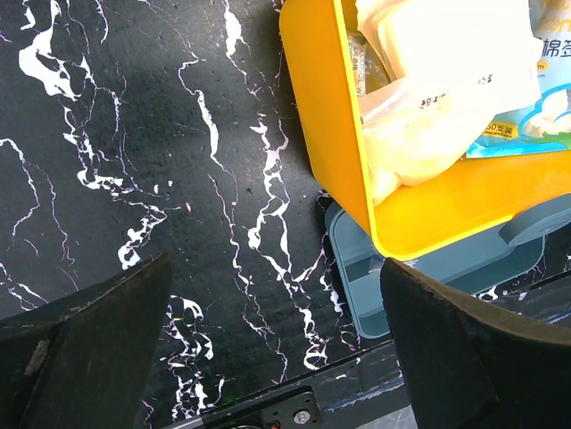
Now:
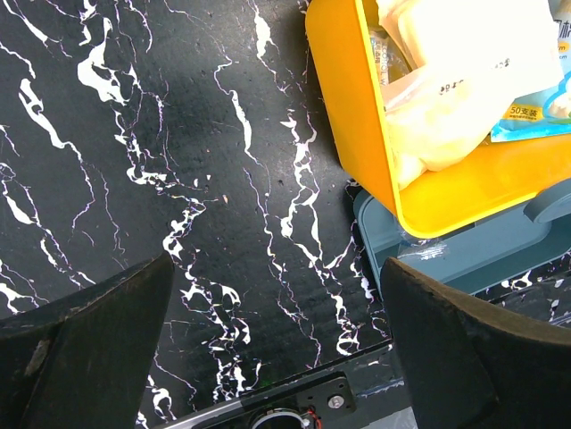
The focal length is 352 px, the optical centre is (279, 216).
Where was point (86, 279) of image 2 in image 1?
[28, 292]
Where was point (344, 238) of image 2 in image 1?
[315, 250]
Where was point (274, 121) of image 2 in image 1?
[243, 125]
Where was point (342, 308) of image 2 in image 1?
[310, 322]
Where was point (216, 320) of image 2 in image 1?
[176, 335]
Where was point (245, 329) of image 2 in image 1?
[208, 344]
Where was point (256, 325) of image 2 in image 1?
[219, 340]
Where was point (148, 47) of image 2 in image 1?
[103, 38]
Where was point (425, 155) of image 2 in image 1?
[402, 170]
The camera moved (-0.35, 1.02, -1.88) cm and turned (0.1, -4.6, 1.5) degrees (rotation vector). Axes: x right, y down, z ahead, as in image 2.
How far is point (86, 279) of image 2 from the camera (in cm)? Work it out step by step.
In image 1: (28, 292)
Lens distortion: small
Without the rotation = (28, 292) rotated by (-0.1, 4.6, -1.5) degrees = (70, 295)
Parallax in x = 70 − 86 = -16 px
Pixels from centre = 70 − 279 = -209 px
Depth = (focal length × move right − pixels from centre × move ahead) ÷ parallax = (352 × (-0.35) − (-209) × (-1.88)) ÷ (-16) = (-123.2 − 392.92) ÷ (-16) = -516.12 ÷ (-16) = 32.3 cm
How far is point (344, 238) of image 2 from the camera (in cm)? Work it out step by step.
In image 1: (315, 250)
Lens distortion: small
Without the rotation = (315, 250) rotated by (-0.1, 4.6, -1.5) degrees = (345, 250)
Parallax in y = 250 − 238 = 12 px
Pixels from centre = 250 − 216 = 34 px
Depth = (focal length × move down − pixels from centre × move ahead) ÷ parallax = (352 × 1.02 − 34 × (-1.88)) ÷ 12 = (359.04 − (-63.92)) ÷ 12 = 422.96 ÷ 12 = 35.2 cm
